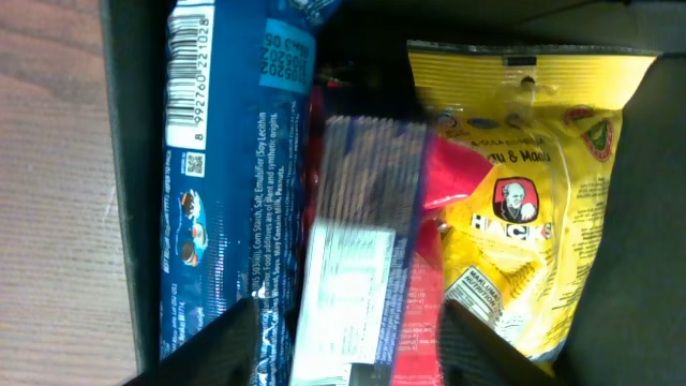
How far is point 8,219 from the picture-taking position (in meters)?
0.162

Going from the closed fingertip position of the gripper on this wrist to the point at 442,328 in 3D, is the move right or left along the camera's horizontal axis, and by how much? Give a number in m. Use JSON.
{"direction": "right", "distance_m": 0.026}

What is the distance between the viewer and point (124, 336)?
0.621 ft

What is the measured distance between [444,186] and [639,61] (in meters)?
0.106

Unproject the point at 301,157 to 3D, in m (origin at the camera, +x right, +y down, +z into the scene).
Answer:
(-0.012, -0.010, 0.096)

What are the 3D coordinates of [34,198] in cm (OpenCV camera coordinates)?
(-14.5, 0.3, 16.0)

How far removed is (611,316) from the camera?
15.2cm

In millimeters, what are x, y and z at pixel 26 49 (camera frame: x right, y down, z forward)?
(-130, -58, 140)

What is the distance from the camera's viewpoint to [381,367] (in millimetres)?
100

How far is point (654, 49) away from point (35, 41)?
0.803 ft

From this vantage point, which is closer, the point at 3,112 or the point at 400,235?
the point at 400,235

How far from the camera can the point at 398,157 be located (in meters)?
0.088

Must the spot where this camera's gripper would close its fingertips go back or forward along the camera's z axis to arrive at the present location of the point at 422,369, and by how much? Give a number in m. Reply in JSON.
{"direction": "forward", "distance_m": 0.025}

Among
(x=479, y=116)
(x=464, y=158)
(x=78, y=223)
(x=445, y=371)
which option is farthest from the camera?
(x=78, y=223)

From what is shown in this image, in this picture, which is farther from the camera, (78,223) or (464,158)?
(78,223)

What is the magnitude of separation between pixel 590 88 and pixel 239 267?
14.8cm

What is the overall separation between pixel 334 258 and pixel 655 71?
0.152 m

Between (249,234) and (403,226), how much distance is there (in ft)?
0.131

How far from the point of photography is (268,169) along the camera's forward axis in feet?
0.293

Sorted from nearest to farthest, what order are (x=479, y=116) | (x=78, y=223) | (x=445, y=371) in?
(x=445, y=371)
(x=479, y=116)
(x=78, y=223)

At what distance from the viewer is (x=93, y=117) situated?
151 millimetres

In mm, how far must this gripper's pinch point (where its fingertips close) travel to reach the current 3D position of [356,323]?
5

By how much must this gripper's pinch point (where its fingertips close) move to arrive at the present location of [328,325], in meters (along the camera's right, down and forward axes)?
(-0.004, 0.003, 0.000)

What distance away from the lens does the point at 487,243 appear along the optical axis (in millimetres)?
129

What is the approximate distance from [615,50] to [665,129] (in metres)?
0.037

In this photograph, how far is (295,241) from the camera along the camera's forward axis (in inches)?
3.84

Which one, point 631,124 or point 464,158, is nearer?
point 464,158
